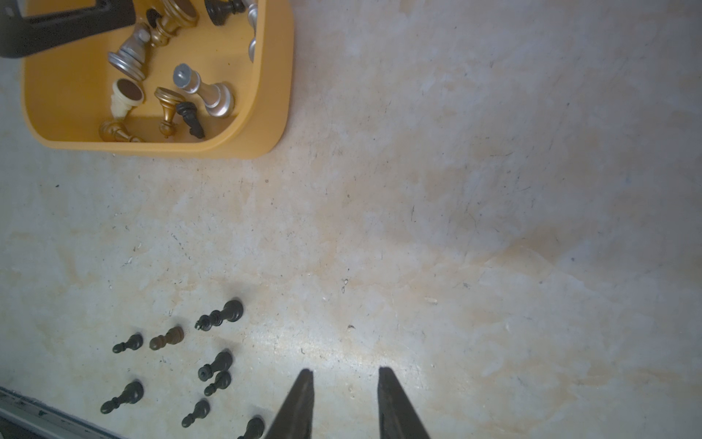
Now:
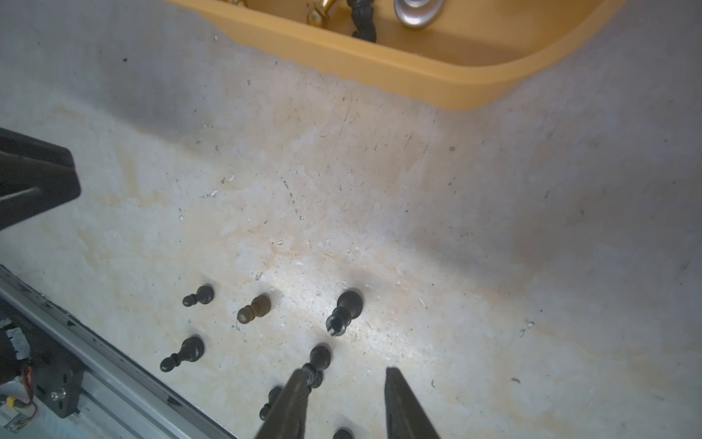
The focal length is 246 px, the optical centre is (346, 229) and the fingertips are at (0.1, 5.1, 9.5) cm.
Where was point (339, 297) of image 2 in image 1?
[223, 306]
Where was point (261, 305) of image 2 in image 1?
[174, 334]
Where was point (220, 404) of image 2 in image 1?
[163, 434]
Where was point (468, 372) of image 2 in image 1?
[321, 332]
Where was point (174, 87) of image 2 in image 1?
[92, 194]
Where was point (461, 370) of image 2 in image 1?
[316, 332]
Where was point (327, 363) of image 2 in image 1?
[228, 364]
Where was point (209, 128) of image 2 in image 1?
[119, 215]
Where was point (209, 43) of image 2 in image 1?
[110, 159]
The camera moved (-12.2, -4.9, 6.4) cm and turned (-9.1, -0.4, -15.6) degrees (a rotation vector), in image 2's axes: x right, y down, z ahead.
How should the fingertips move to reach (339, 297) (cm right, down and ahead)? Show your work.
Match in image 1: (223, 306)
Lens distortion: small
Without the rotation = (223, 306) rotated by (9.1, 0.4, 15.6) degrees = (218, 231)
Disparity in x = 218 - 339 = -121 px
Pixels from centre = 218 - 346 = -128 px
Depth = (focal length * move right - pixels from centre * move ahead) / disparity = (246 * (-12.2) - (-128) * 6.4) / (-121) = (-3001.2 - (-819.2)) / (-121) = -2182 / (-121) = 18.0 cm
Right of the camera ≈ -0.5 cm
Down from the camera ≈ 4.6 cm
Offset = (right, down, depth) - fingertips = (-0.5, 4.6, 18.0) - (0.1, 5.1, 9.5) = (-0.6, -0.5, 8.5) cm
Between the fingers? no
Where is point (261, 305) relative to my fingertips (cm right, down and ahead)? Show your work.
Match in image 1: (174, 334)
Lens distortion: small
Without the rotation = (174, 334) rotated by (9.1, 0.4, 15.6) degrees = (167, 244)
Disparity in x = 167 - 261 = -94 px
Pixels from centre = 167 - 346 = -179 px
Depth = (focal length * move right - pixels from centre * move ahead) / disparity = (246 * (-12.2) - (-179) * 6.4) / (-94) = (-3001.2 - (-1145.6)) / (-94) = -1855.6 / (-94) = 19.7 cm
Right of the camera ≈ -6.8 cm
Down from the camera ≈ 5.7 cm
Offset = (right, down, depth) - fingertips = (-6.8, 5.7, 19.7) - (0.1, 5.1, 9.5) = (-6.9, 0.6, 10.2) cm
Between the fingers? no
